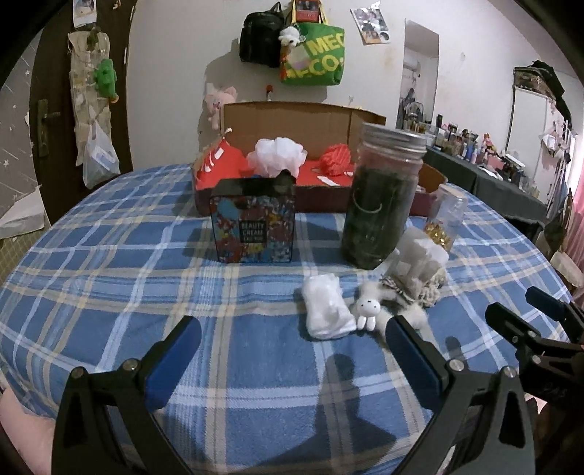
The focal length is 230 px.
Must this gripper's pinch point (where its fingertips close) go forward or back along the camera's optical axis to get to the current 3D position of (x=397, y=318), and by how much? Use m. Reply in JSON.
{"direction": "back", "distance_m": 0.033}

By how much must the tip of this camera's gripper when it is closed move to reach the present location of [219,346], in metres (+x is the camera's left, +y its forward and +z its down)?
(0.047, 0.001, 0.025)

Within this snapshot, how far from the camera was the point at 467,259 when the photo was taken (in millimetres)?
222

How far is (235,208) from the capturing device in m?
0.17

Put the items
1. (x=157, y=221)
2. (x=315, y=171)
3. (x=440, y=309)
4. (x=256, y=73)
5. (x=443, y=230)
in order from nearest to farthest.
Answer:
(x=440, y=309), (x=443, y=230), (x=157, y=221), (x=315, y=171), (x=256, y=73)

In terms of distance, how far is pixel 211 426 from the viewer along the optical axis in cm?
8.8

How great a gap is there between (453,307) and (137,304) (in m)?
0.28

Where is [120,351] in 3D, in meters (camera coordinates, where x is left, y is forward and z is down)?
(0.122, 0.112, 0.069)

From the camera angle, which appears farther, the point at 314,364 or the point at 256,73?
the point at 256,73

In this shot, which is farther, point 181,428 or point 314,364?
point 314,364

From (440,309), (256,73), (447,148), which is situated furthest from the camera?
(447,148)

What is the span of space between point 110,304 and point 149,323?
5.1 centimetres

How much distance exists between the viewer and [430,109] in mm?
1087

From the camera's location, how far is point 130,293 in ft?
0.51

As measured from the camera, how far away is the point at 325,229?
251mm

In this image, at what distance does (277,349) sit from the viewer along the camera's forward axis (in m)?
0.13

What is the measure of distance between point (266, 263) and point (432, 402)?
0.554 feet

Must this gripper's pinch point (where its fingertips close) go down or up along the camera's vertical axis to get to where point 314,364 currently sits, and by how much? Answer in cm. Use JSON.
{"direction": "down", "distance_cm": 3.4}

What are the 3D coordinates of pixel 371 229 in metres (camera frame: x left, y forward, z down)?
(-0.067, 0.181, -0.020)

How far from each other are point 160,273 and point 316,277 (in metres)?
0.14

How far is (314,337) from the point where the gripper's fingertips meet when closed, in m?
0.03

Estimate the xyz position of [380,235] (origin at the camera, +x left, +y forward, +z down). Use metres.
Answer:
(-0.075, 0.181, -0.016)

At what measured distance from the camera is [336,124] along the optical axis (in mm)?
440

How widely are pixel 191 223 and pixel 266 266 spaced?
123 millimetres

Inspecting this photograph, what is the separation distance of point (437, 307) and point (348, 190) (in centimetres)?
16.8

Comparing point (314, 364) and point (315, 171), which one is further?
point (315, 171)

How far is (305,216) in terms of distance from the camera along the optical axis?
0.881 ft
